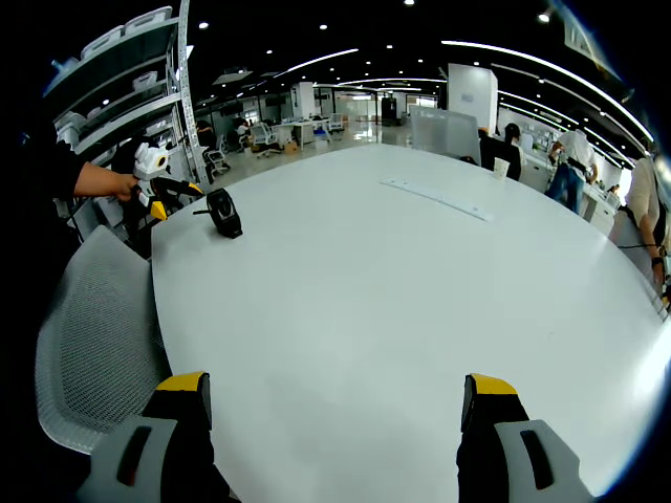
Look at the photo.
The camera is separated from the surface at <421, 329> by 215 mm.
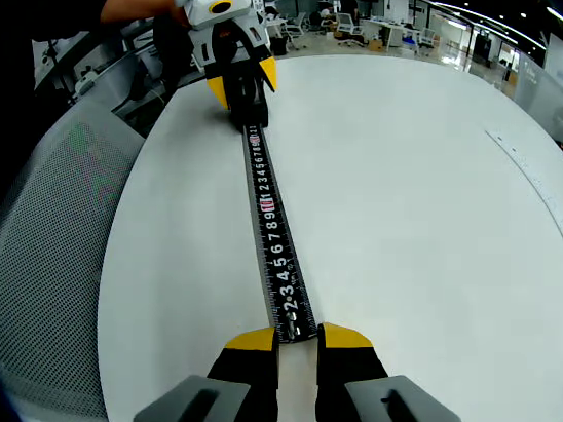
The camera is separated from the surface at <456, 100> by 283 mm.
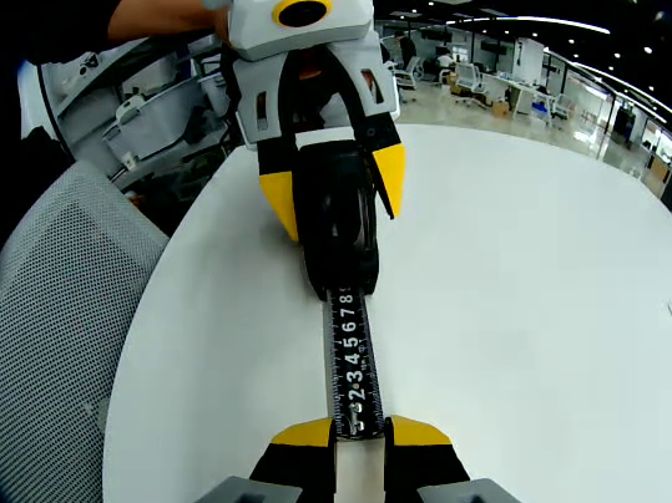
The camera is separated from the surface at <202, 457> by 103 mm.
